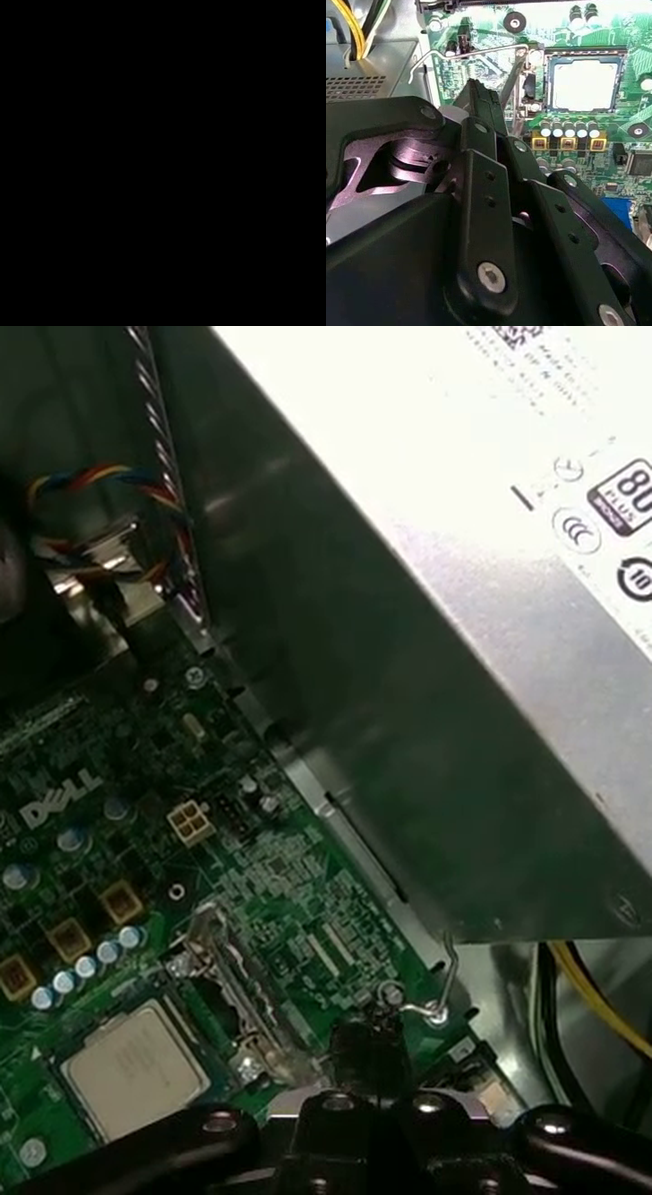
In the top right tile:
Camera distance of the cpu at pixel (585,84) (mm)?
About 199 mm

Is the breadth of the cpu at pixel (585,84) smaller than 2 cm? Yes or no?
No

